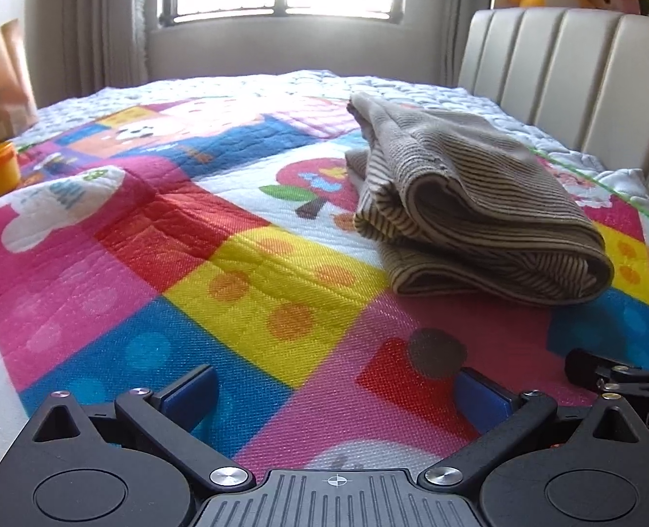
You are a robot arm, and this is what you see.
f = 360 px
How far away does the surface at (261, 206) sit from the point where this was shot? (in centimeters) About 27.2 centimeters.
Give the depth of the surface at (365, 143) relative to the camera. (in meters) About 0.428 meters.
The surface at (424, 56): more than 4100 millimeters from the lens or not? No.
